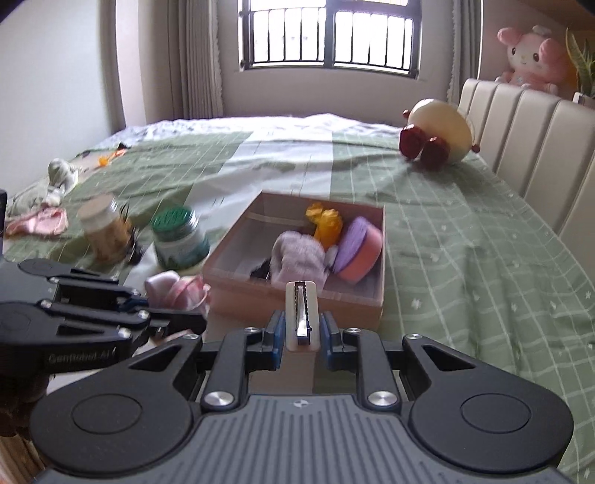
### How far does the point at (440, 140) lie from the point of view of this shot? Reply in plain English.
Somewhere near 66.4 cm.

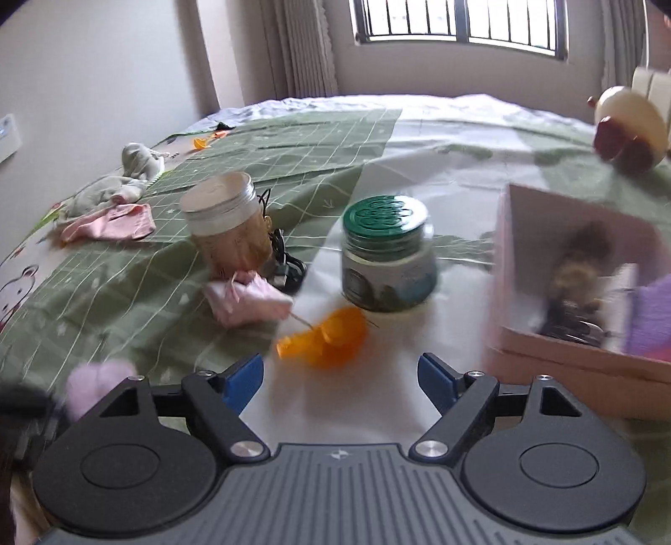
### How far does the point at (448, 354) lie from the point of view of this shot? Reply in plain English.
Somewhere near 22.2 cm.

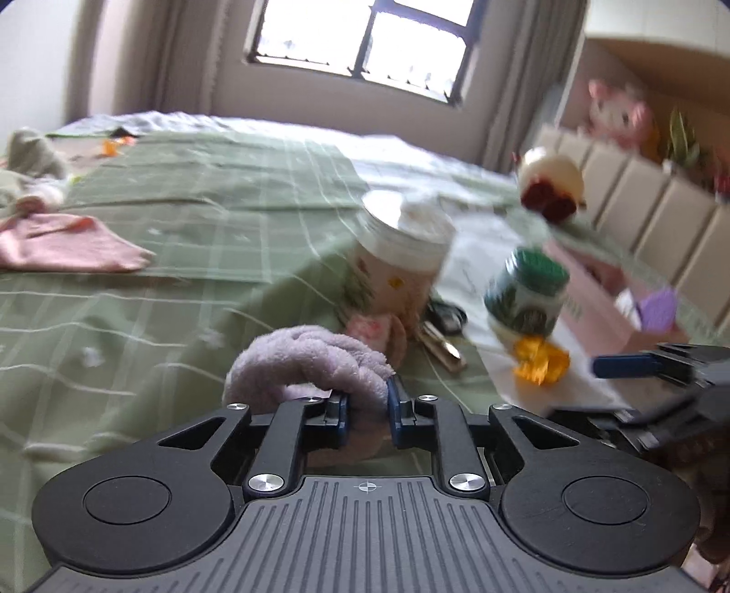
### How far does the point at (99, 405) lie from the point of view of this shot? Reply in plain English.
Somewhere near 14.9 cm.

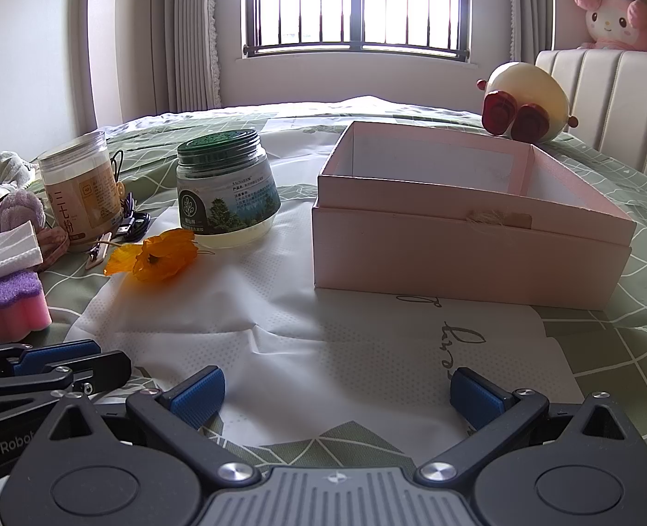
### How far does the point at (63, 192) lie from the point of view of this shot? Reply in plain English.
Somewhere near 24.5 cm.

